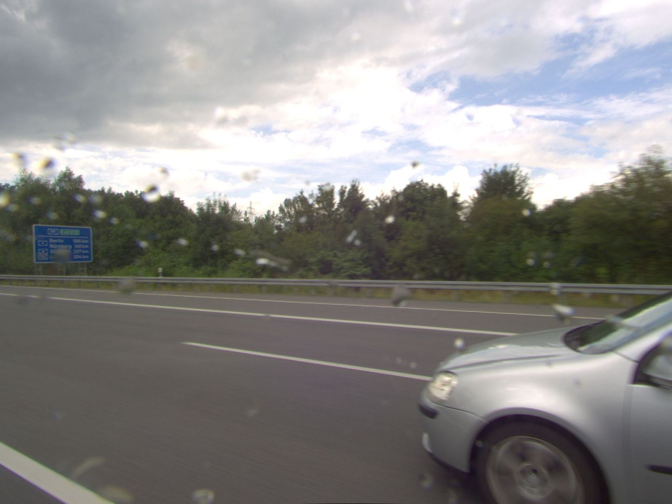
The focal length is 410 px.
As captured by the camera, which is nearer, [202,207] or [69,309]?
[69,309]

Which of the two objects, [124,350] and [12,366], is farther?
[124,350]

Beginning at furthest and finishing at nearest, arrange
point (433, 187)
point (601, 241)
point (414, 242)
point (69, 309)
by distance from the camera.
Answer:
1. point (433, 187)
2. point (414, 242)
3. point (601, 241)
4. point (69, 309)

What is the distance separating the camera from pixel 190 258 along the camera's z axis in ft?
136

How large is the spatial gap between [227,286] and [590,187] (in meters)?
22.9

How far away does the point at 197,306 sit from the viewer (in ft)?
49.5

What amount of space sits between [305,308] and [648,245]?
1880cm

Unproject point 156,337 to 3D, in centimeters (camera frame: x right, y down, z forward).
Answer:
(-377, 173, 879)

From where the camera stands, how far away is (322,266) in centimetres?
3173

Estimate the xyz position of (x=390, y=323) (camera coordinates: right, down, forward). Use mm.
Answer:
(1374, 1724, 10275)

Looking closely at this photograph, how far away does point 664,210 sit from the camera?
19.8 metres

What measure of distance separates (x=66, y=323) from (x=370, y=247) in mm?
22541

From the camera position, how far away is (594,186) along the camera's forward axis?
22.9 m

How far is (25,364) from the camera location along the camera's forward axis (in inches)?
258

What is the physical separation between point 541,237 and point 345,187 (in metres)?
25.8

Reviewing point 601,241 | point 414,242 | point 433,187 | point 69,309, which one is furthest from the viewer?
point 433,187

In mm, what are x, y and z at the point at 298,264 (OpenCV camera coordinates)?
(-2953, 946, 33085)

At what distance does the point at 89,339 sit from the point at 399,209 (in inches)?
1320

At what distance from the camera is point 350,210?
153ft

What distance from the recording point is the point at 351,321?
427 inches

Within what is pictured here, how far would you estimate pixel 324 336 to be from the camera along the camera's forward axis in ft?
28.4

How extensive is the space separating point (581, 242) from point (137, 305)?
74.5 feet

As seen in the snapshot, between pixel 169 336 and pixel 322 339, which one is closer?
pixel 322 339
